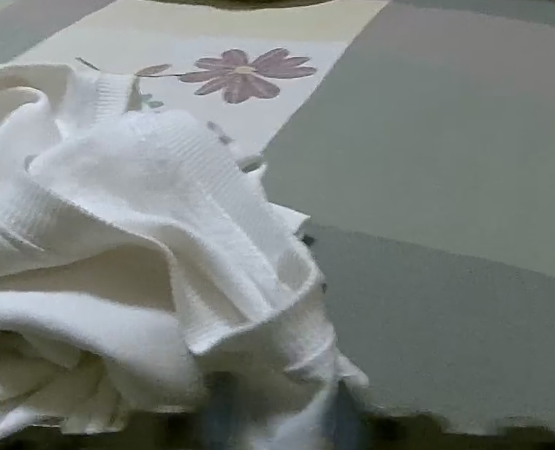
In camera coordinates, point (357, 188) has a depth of 30.9 cm.
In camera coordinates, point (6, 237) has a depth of 13.6 cm.
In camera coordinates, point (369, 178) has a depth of 31.4 cm.
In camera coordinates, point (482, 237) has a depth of 27.0 cm.
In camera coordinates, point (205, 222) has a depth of 13.9 cm.
